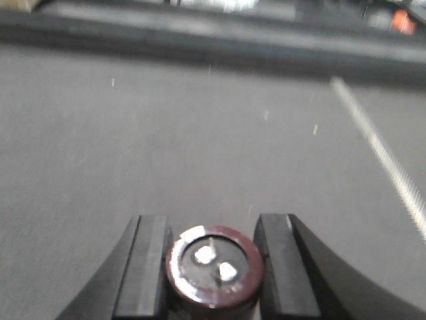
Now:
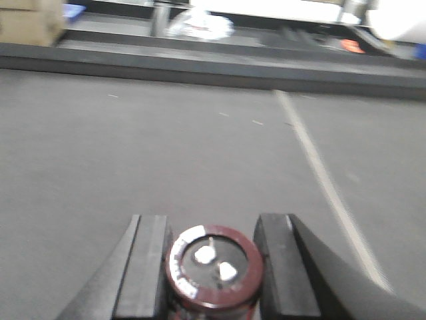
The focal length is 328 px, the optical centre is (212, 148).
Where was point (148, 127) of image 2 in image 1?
[161, 136]
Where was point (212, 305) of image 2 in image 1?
moved
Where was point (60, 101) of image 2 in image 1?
[36, 90]
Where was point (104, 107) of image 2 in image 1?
[98, 101]
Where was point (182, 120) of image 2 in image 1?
[207, 125]
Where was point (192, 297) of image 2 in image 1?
moved
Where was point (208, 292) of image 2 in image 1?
moved
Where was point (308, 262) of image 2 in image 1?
on the gripper
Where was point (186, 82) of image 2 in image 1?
[210, 66]
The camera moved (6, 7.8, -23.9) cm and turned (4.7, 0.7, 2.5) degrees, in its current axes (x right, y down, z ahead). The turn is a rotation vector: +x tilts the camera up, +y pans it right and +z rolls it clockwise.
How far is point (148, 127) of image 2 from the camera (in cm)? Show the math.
In image 1: (161, 136)
Lens distortion: small
With the camera's turn undone = (161, 136) rotated by (-4.7, -0.7, -2.5) degrees = (157, 165)
Shift in y = 165 - 127 = 38 px
Pixels from centre = 165 - 148 = 17 px
Depth = (focal length · move down - pixels from centre · move ahead) / shift = (328 · 7.8 - 17 · (-23.9)) / 38 = (2558.4 - (-406.3)) / 38 = 2964.7 / 38 = 78.0 cm
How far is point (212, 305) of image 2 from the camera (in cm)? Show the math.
In image 1: it moved, so can't triangulate
Depth ≈ 8.4 cm
